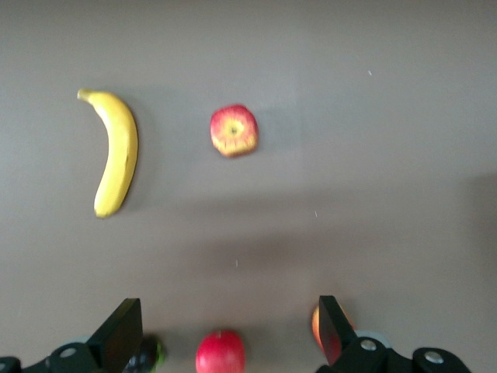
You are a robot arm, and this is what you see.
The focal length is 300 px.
Query: Looking at the picture, would you say the apple at (234, 131) is left or right of the banana at (116, 151)?
Result: right
Query: If the gripper has to avoid the banana at (116, 151), which way should it move vertically in the image, up or down?
Result: down
Query: What's the vertical direction in the image for the gripper to approach the apple at (234, 131)?
Result: up
